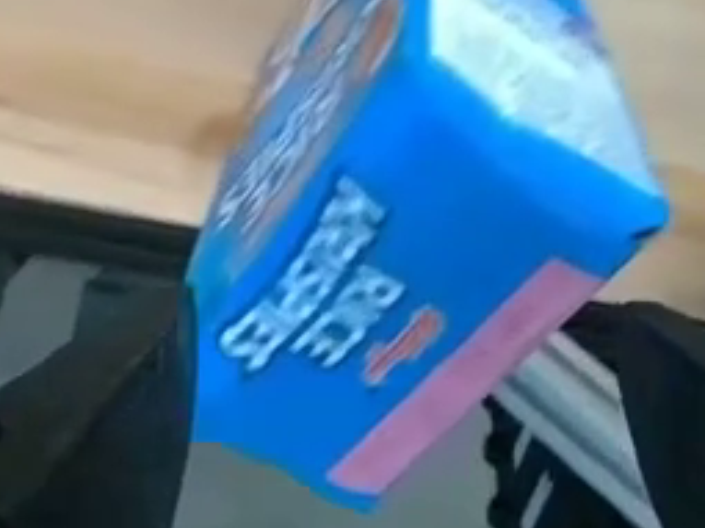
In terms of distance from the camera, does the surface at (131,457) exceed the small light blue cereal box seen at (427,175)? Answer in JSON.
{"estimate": false}
